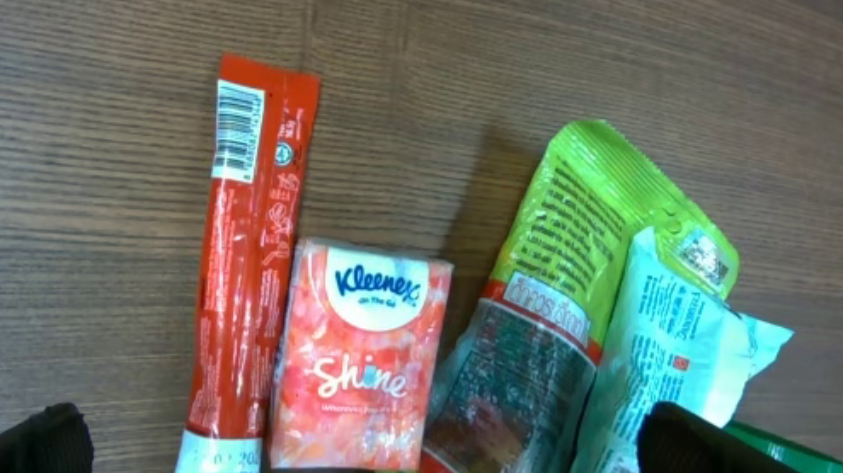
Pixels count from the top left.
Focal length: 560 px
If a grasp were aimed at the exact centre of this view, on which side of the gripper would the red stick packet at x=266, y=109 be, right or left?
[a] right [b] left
b
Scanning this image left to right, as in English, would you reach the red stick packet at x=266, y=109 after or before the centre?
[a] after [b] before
b
